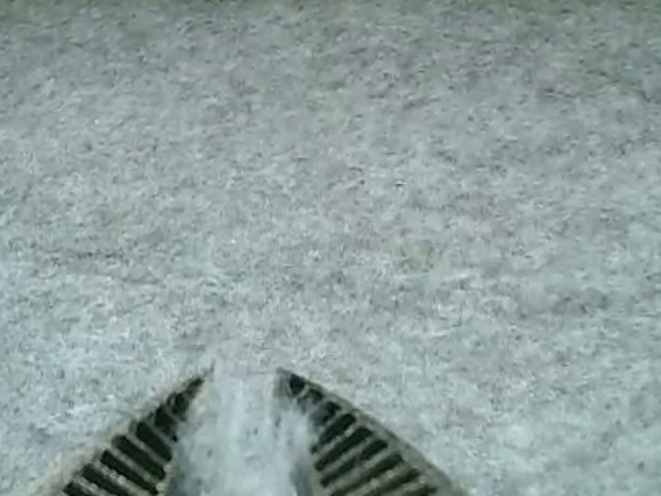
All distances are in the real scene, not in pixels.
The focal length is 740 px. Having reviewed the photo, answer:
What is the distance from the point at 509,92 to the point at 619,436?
0.125 meters

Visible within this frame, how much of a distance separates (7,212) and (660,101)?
22.3cm

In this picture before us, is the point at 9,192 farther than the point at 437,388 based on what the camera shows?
Yes

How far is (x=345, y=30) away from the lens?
294 mm

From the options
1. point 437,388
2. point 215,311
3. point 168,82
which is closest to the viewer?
point 437,388

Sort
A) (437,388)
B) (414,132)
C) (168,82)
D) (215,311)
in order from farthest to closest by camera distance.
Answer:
(168,82) > (414,132) > (215,311) > (437,388)

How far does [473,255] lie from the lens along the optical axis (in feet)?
0.738

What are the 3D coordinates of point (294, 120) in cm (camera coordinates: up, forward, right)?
(4.5, 26.6, -1.3)

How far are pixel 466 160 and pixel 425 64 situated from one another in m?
0.049

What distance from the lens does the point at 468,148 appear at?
0.822ft

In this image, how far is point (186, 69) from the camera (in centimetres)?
28.9

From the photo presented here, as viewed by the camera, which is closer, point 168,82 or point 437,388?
point 437,388

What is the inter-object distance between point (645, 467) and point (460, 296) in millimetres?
63

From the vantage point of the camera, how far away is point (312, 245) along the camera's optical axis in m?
0.232

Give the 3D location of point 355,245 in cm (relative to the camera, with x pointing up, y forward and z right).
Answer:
(0.1, 23.1, 0.8)

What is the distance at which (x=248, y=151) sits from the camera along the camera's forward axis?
26.0 centimetres

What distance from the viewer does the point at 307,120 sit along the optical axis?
0.266 m

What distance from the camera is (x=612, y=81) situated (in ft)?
0.863

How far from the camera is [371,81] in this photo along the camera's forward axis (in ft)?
0.901

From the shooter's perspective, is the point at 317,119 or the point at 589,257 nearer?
the point at 589,257

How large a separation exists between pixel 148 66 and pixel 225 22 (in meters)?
0.038

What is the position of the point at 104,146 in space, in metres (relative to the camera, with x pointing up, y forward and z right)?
(0.037, 0.268, -0.083)

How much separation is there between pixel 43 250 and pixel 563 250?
164 millimetres
